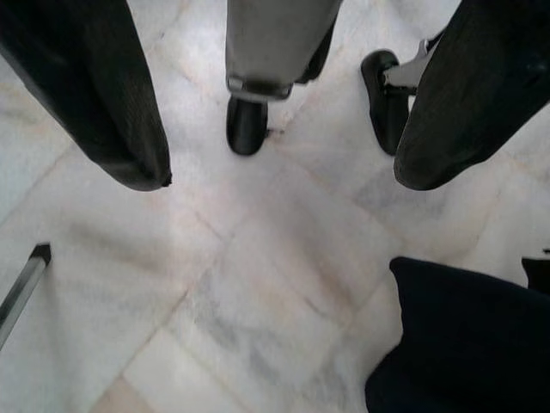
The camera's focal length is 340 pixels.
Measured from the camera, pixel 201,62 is 24 in away.
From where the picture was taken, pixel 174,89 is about 23 in away.
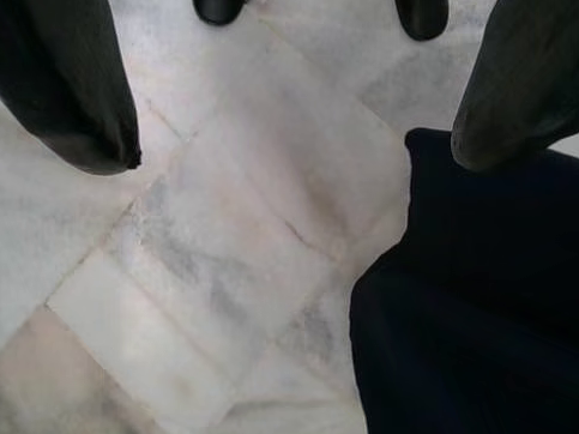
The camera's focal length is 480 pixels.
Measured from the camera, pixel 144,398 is 27 in away.
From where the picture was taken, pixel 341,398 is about 28 in away.
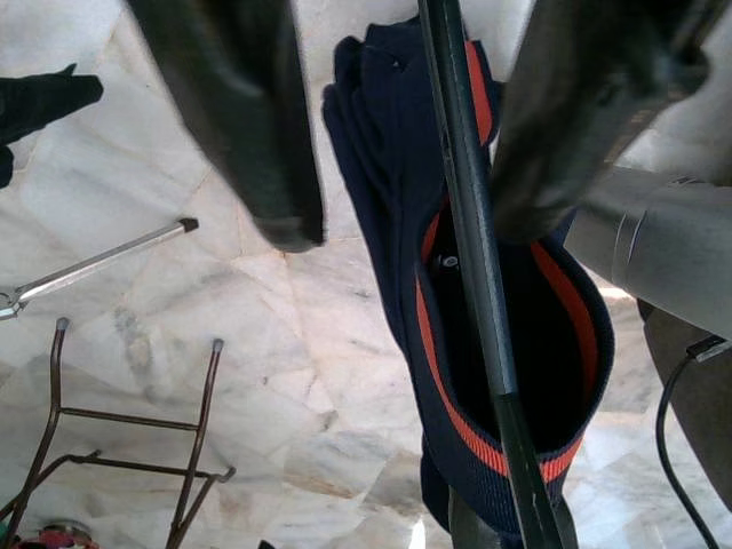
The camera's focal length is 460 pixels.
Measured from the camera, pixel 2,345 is 46 in away.
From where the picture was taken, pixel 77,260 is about 40 in away.
